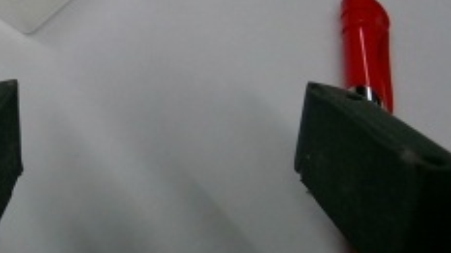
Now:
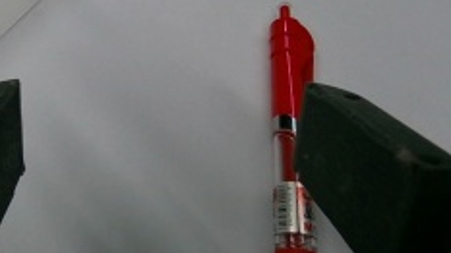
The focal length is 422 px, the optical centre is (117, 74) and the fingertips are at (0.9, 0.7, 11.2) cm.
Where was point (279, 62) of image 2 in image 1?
[352, 37]
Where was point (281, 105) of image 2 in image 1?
[356, 77]
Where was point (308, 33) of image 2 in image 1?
[383, 9]
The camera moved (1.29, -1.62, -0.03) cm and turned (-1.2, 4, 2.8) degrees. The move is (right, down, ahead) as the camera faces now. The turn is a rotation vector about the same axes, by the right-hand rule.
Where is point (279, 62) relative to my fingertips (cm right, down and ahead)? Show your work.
Match in image 1: (352, 37)
Lens distortion: small
With the camera's turn undone = (352, 37) rotated by (1.2, -4, -2.8) degrees = (313, 19)
Parallax in y = 19 - 62 = -43 px
Pixels from centre = 19 - 74 = -55 px
Depth = (focal length * move down - pixels from centre * move ahead) / parallax = (422 * (-1.62) - (-55) * (-0.03)) / (-43) = (-683.64 - 1.65) / (-43) = -685.29 / (-43) = 15.9 cm
Right of the camera = (x - centre x) * depth / focal length = (279 - 117) * 15.9 / 422 = 6.1 cm
Down from the camera = (y - centre y) * depth / focal length = (62 - 74) * 15.9 / 422 = -0.5 cm
Offset = (right, down, depth) - fingertips = (6.1, -0.5, 15.9) - (0.9, 0.7, 11.2) = (5.2, -1.2, 4.7) cm
Would the fingertips close on that exact spot? no
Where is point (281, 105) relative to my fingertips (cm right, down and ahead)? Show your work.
Match in image 1: (356, 77)
Lens distortion: small
With the camera's turn undone = (356, 77) rotated by (1.2, -4, -2.8) degrees = (318, 58)
Parallax in y = 58 - 105 = -47 px
Pixels from centre = 58 - 74 = -16 px
Depth = (focal length * move down - pixels from centre * move ahead) / parallax = (422 * (-1.62) - (-16) * (-0.03)) / (-47) = (-683.64 - 0.48) / (-47) = -684.12 / (-47) = 14.6 cm
Right of the camera = (x - centre x) * depth / focal length = (281 - 117) * 14.6 / 422 = 5.7 cm
Down from the camera = (y - centre y) * depth / focal length = (105 - 74) * 14.6 / 422 = 1.1 cm
Offset = (right, down, depth) - fingertips = (5.7, 1.1, 14.6) - (0.9, 0.7, 11.2) = (4.8, 0.4, 3.4) cm
Would the fingertips close on that exact spot? no
